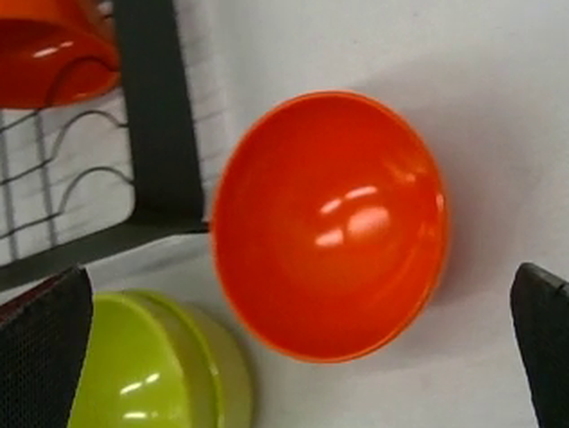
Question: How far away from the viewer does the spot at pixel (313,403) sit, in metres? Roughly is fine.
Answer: The depth is 0.35 m.

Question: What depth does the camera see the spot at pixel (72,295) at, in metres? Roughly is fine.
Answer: 0.14 m, roughly.

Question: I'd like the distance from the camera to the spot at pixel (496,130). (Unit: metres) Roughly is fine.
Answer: The spot at pixel (496,130) sits about 0.31 m away.

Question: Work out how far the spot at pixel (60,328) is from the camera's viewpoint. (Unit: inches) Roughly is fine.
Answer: 5 in from the camera.

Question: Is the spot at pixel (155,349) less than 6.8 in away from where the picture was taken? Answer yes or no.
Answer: no

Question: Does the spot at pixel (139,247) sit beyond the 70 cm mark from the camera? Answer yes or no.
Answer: no

